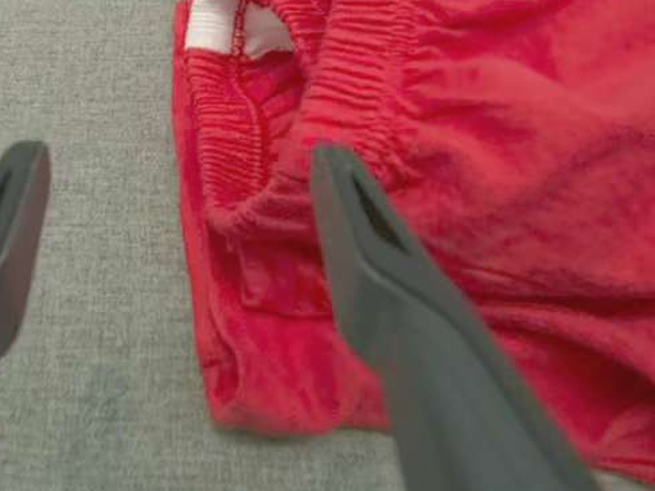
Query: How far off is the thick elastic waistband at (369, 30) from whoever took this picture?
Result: 14.1 cm
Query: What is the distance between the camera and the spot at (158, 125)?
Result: 18.3 cm
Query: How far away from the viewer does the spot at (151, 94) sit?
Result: 19.0 cm
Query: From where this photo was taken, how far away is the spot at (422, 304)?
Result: 8.2 cm
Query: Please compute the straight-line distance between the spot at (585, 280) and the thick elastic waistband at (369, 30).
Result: 6.3 cm
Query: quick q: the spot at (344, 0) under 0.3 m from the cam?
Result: yes
